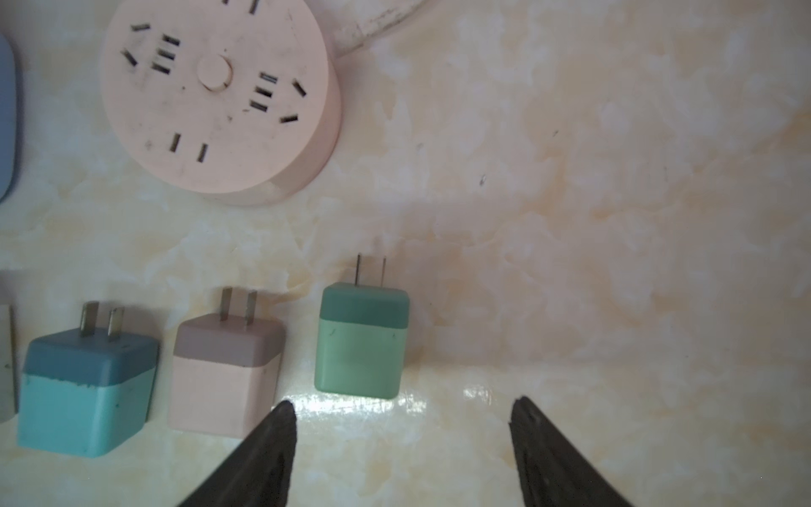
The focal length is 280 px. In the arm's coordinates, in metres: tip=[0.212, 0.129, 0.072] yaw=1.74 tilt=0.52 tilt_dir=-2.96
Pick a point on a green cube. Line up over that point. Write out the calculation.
Green cube: at (364, 314)
Where the gripper would land: (400, 376)
Error right in the picture ≈ -0.017 m
Error up in the picture ≈ 0.027 m
Picture right, in the arm's axes = (cos(yaw), sin(yaw)) = (cos(1.74), sin(1.74)) = (-0.168, 0.986)
Picture up, in the arm's axes = (-sin(yaw), cos(yaw)) = (-0.986, -0.168)
Move = error right · picture right + error up · picture up = -0.017 · (-0.168, 0.986) + 0.027 · (-0.986, -0.168) = (-0.024, -0.021) m
Goal = tip + move = (0.212, 0.129) + (-0.024, -0.021) = (0.188, 0.108) m
Length of the move = √((-0.024)² + (-0.021)²) = 0.032 m
Lined up already (within 0.02 m)? 0.032 ≥ 0.02, so no
